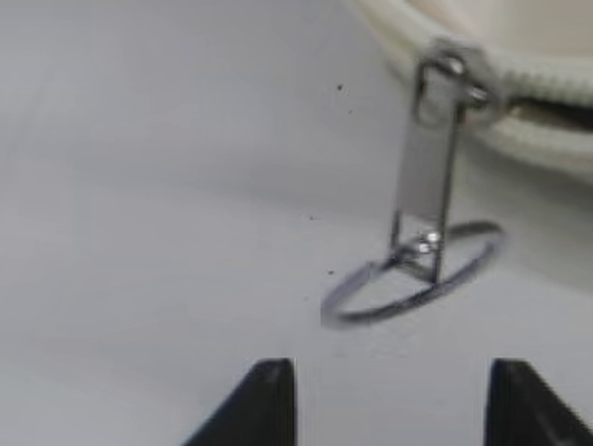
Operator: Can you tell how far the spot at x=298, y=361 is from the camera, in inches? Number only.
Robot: 9.5
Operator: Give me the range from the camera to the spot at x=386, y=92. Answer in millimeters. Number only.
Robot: 254
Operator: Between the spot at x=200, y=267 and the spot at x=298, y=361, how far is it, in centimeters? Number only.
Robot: 4.9
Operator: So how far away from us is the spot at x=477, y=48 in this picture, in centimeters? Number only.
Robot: 9.1
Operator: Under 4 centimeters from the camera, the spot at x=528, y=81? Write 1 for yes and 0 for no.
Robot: 0
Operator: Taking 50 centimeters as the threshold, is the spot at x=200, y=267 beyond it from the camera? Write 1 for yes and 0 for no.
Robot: 0
